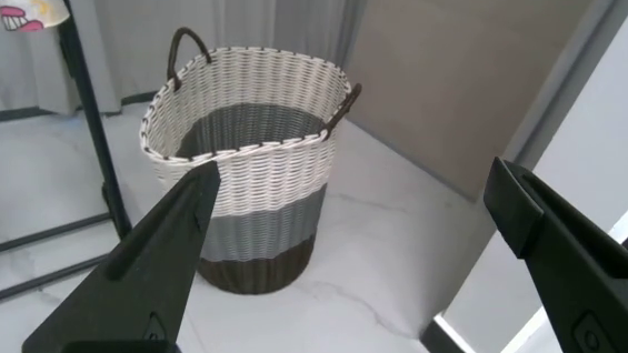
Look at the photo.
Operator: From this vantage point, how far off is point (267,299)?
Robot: 85.9 centimetres
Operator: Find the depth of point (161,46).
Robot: 141.7 centimetres
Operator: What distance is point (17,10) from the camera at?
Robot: 42.4 centimetres
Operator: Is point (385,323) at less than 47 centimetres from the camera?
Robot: no
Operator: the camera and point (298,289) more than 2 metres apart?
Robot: no
